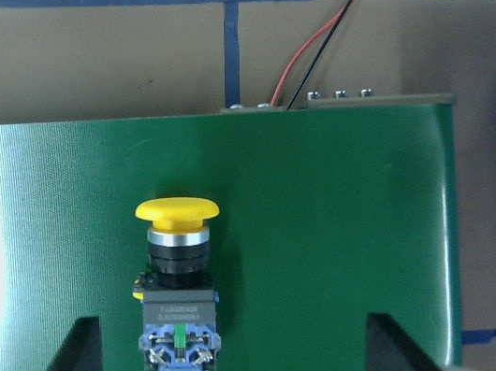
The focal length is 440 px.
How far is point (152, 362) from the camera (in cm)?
21.0
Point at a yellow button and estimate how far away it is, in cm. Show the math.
Position in the image: (172, 215)
Edges: (136, 214), (216, 214)
Span in pixels = 216 − 136 = 80 px
Physical span ≈ 4.1 cm
Distance from the camera = focal length × physical span ÷ span in pixels = 440 × 4.1 ÷ 80 = 22.5 cm
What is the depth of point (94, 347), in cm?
13.7
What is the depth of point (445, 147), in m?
0.230
